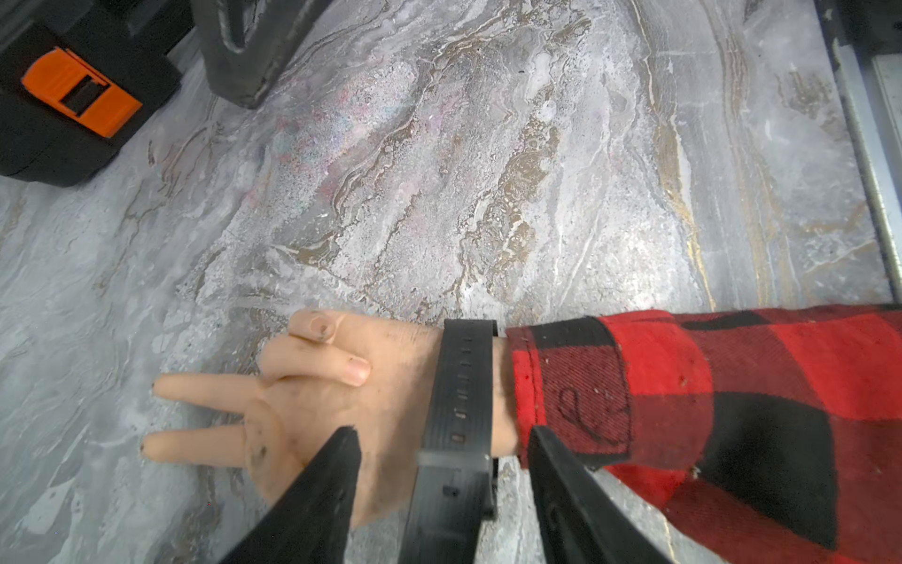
Looking at this frame, how far are the fingertips from the watch? Use centimeters. 1.3 centimeters
